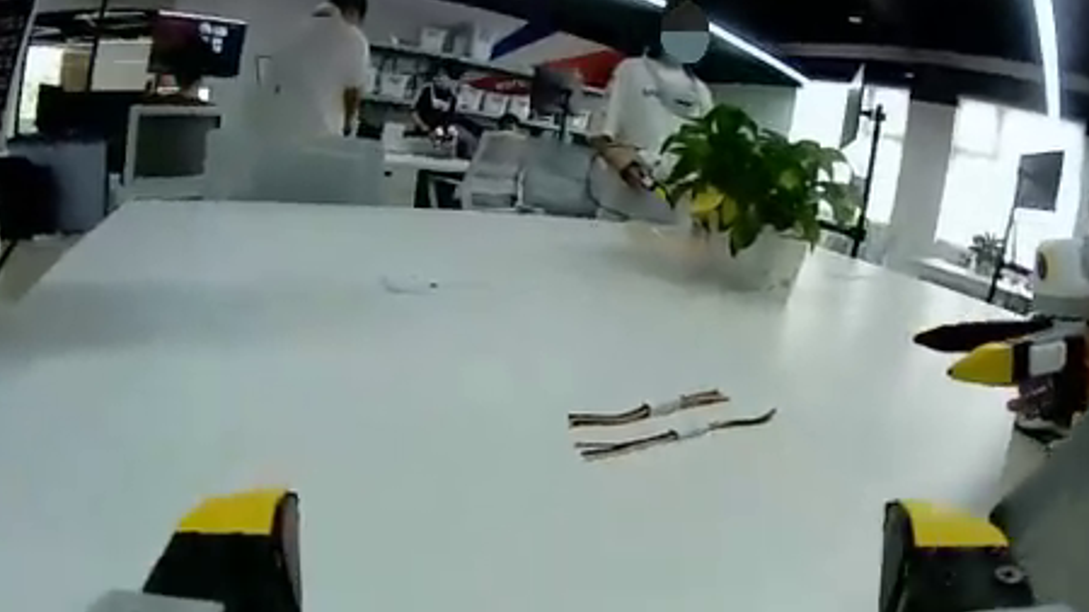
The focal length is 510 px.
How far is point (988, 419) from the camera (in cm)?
44.3
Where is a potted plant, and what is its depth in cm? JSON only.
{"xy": [756, 187], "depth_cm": 84.9}
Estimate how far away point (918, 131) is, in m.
4.364
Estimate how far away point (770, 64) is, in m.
5.429
